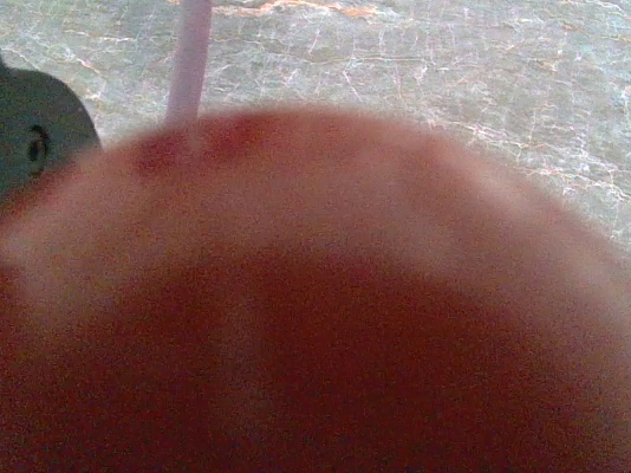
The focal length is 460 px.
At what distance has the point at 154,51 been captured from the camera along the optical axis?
0.327m

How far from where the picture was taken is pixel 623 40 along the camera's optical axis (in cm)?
29.7

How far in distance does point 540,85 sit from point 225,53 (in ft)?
0.702

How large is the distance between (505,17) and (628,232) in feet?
0.556

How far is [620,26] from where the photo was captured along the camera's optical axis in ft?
0.989

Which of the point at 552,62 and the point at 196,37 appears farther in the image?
the point at 196,37

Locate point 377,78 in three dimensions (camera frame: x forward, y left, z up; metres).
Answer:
(0.301, -0.041, 0.105)

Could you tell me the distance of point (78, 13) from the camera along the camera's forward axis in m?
0.349

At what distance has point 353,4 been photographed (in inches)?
12.95

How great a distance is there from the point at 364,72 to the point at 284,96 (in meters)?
0.056

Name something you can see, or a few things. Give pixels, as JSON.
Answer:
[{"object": "thin pink cable", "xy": [192, 31]}]

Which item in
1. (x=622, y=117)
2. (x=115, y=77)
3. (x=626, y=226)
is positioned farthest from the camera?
(x=115, y=77)

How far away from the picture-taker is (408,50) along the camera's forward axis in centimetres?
30.8

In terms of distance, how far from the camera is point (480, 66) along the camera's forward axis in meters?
0.298

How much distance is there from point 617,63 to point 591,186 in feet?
0.320

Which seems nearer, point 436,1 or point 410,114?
point 410,114

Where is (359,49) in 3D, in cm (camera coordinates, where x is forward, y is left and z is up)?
(31.2, -3.1, 13.0)

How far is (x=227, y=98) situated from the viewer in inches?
12.03
